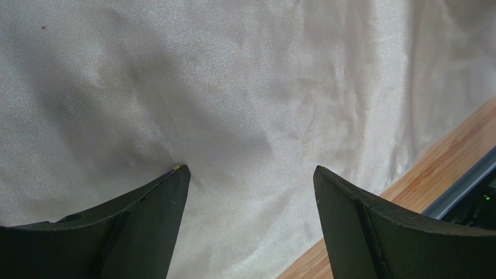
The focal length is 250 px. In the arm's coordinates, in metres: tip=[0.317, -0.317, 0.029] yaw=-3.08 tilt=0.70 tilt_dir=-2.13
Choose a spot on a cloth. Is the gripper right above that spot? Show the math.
Cloth: pixel (250, 171)
Spot straight below the gripper: (236, 160)
Offset right in the image ≈ 0.011 m
Offset up in the image ≈ -0.011 m
Image right, in the arm's axes = (cos(yaw), sin(yaw)) = (cos(-3.08), sin(-3.08)) = (-0.998, -0.062)
Image up, in the arm's axes = (-sin(yaw), cos(yaw)) = (0.062, -0.998)
Move = offset right × image right + offset up × image up = 0.011 × (-0.998, -0.062) + (-0.011) × (0.062, -0.998) = (-0.012, 0.010) m
New position = tip + move = (0.317, -0.317) + (-0.012, 0.010) = (0.305, -0.307) m
Distance to move = √((-0.012)² + 0.010²) = 0.016 m
Lined up (within 0.02 m)? 0.016 < 0.02, so yes
